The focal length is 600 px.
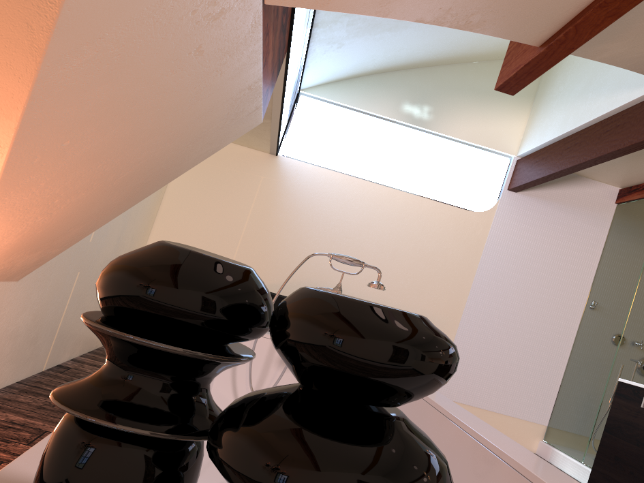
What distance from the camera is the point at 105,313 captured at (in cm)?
40

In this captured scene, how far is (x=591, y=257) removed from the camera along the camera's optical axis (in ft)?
18.0

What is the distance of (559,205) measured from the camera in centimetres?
551

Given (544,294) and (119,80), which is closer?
(119,80)

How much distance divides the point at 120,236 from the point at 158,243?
3.99 meters

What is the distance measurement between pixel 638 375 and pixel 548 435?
1.21 m

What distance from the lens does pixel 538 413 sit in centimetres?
538

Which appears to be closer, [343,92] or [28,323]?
[28,323]

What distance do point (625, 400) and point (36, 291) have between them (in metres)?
2.66

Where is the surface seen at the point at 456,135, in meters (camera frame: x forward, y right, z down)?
(5.48, 1.21, -0.95)

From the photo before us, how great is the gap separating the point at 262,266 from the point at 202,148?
106 inches

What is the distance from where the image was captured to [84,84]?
4.68 feet

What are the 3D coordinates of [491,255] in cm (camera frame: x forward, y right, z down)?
(541, 151, 13)

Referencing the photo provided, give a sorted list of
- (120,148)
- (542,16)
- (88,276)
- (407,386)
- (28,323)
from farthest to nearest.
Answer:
(88,276)
(28,323)
(542,16)
(120,148)
(407,386)

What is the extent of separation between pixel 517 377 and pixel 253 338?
17.7 feet

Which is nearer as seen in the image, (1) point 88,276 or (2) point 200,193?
(1) point 88,276

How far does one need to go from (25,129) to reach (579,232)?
16.7 feet

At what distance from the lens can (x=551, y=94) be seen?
522 cm

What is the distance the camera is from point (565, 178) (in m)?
5.54

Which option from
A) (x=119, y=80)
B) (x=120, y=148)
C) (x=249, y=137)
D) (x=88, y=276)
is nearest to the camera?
(x=119, y=80)

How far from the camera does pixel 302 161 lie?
5.34 meters

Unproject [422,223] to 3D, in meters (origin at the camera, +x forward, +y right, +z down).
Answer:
(5.37, 0.89, -0.16)

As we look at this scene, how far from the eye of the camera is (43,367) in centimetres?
347
